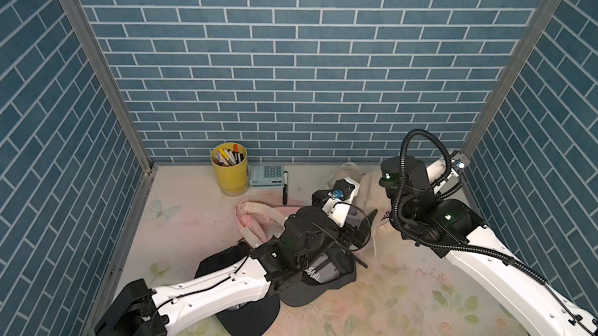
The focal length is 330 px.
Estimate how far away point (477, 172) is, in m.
1.174
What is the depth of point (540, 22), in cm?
85.5
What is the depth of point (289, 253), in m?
0.582
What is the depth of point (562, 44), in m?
0.813
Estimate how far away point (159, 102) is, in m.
1.067
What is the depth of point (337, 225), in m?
0.642
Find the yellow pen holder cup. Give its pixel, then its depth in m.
(229, 159), 1.097 m
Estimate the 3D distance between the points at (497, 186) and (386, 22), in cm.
62.7
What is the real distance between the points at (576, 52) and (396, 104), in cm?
44.9
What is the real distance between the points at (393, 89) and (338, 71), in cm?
18.7
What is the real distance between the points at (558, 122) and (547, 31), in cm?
25.3
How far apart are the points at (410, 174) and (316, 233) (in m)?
0.174
